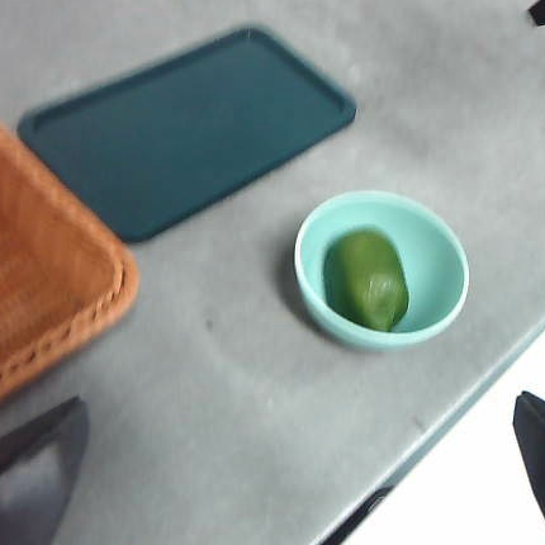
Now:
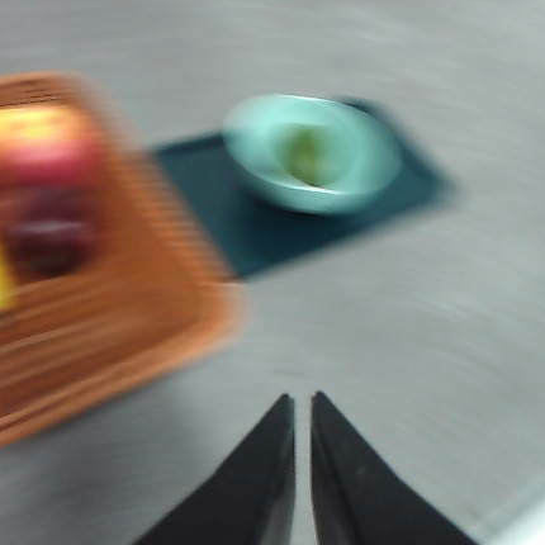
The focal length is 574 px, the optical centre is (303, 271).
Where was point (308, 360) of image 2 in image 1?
[233, 309]
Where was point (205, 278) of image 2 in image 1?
[103, 245]
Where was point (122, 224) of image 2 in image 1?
[5, 205]
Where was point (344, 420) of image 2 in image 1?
on the gripper
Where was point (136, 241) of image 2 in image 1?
[24, 220]
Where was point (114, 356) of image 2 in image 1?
[24, 346]
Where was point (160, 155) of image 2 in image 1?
[36, 122]
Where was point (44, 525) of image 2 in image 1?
out of view
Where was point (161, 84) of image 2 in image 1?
[24, 43]
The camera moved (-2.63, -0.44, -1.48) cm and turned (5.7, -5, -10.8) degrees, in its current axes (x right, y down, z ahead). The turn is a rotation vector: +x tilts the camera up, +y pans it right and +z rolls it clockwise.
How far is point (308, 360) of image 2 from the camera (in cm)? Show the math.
In image 1: (233, 309)
Lens distortion: small
With the camera's turn undone = (233, 309) rotated by (-5.7, 5, 10.8) degrees = (271, 357)
Parallax in x = 271 − 308 = -37 px
Pixels from centre = 271 − 303 = -32 px
Depth = (focal length × move right − pixels from centre × move ahead) ÷ parallax = (574 × (-2.63) − (-32) × (-1.48)) ÷ (-37) = (-1509.62 − 47.36) ÷ (-37) = -1556.98 ÷ (-37) = 42.1 cm
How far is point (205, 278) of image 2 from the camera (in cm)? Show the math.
In image 1: (103, 245)
Lens distortion: small
With the camera's turn undone = (103, 245) rotated by (-5.7, 5, 10.8) degrees = (161, 270)
Parallax in x = 161 − 205 = -44 px
Pixels from centre = 161 − 303 = -142 px
Depth = (focal length × move right − pixels from centre × move ahead) ÷ parallax = (574 × (-2.63) − (-142) × (-1.48)) ÷ (-44) = (-1509.62 − 210.16) ÷ (-44) = -1719.78 ÷ (-44) = 39.1 cm
